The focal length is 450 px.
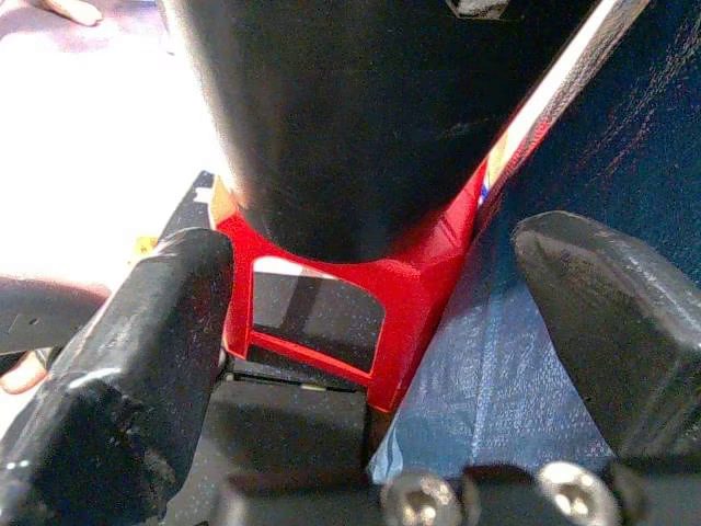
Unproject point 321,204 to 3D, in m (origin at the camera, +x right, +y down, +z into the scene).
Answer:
(-0.018, -0.036, 0.304)

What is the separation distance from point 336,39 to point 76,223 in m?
1.098

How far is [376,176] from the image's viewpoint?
0.268 metres

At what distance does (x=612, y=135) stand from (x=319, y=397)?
66.8 cm

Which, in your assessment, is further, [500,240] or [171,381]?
[500,240]

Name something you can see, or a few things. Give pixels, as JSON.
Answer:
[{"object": "red stand", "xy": [383, 319]}]

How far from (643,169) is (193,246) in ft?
0.552

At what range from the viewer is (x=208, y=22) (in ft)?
0.641

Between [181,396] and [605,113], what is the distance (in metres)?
0.222

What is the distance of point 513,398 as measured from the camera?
21.0 centimetres

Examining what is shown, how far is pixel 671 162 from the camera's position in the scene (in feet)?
0.497

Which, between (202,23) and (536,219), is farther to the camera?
(202,23)

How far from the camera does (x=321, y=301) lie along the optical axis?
846 mm

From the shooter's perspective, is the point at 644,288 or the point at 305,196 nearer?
the point at 644,288

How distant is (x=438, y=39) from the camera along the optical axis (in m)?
0.178

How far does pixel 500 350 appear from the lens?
0.242 meters

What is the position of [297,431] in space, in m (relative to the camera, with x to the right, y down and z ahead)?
(-0.084, 0.290, 0.742)

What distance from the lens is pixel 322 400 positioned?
768 mm
